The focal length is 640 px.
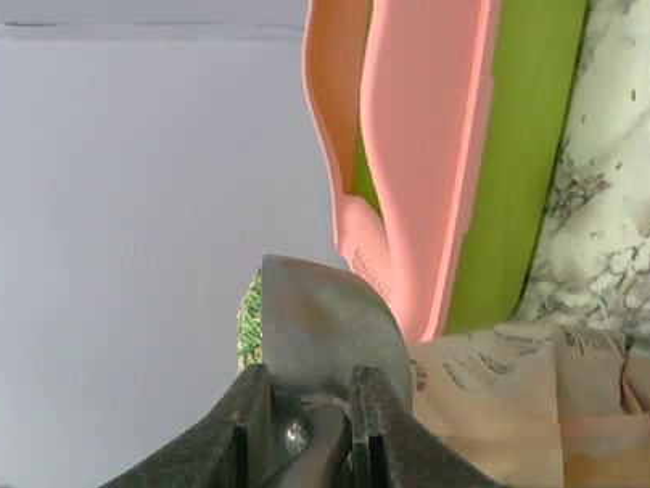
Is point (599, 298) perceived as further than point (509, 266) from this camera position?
No

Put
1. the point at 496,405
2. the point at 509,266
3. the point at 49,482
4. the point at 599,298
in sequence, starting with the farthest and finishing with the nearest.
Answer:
the point at 49,482
the point at 509,266
the point at 599,298
the point at 496,405

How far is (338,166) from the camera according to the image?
0.65 m

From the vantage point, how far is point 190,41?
952 mm

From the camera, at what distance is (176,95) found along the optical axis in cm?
93.4

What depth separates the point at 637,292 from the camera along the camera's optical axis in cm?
36.0

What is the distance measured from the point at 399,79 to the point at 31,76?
691 millimetres

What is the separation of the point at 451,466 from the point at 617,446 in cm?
23.2

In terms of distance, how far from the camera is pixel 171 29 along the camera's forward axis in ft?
3.08

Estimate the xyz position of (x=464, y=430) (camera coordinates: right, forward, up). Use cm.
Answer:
(5.5, 24.5, -7.4)

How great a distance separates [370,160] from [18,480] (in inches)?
27.02

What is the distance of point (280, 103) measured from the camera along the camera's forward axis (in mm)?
962

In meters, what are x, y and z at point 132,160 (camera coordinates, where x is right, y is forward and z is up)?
(-0.269, 0.907, 0.116)

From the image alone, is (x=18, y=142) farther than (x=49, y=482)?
Yes

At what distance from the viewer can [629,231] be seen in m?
0.37

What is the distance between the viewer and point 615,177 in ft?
1.26

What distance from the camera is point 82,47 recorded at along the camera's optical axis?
0.92 metres

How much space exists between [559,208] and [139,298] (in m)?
0.61

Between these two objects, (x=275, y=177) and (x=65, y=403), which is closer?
(x=65, y=403)

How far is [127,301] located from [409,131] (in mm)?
589

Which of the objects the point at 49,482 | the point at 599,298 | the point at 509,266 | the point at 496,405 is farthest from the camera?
the point at 49,482

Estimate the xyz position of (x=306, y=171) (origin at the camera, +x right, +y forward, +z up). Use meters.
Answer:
(-0.027, 0.953, 0.106)

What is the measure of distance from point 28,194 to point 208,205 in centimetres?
24.0
